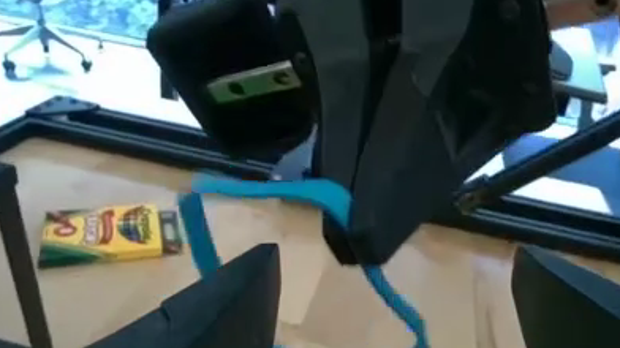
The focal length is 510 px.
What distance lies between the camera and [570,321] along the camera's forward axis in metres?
0.080

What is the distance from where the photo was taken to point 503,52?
134 mm

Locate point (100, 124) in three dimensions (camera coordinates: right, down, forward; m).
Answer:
(-0.263, -0.062, 0.665)

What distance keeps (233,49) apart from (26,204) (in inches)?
16.39

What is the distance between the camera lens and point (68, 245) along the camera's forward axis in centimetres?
45.2

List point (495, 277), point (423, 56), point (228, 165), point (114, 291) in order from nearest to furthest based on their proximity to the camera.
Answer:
point (423, 56) < point (114, 291) < point (495, 277) < point (228, 165)

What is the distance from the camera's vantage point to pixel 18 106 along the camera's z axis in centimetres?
260.1

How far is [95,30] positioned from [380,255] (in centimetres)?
359.3

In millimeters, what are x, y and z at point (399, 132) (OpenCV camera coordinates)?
(20, -9, 113)

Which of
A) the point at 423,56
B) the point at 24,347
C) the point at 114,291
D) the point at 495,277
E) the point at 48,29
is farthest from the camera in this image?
the point at 48,29

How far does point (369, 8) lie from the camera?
0.483 ft

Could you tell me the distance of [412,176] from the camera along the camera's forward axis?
112 millimetres

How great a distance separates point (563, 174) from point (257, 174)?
431 millimetres

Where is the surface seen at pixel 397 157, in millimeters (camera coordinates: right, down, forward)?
(19, -4, 109)

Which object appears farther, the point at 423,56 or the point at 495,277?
the point at 495,277

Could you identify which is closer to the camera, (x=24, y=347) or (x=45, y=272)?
(x=24, y=347)

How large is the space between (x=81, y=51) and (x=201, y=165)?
302.8cm

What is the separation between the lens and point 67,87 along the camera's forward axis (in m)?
2.851

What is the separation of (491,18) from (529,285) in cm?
7.0

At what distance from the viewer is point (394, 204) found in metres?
0.108

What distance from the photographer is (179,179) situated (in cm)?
58.7

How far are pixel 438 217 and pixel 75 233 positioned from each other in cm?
36.1
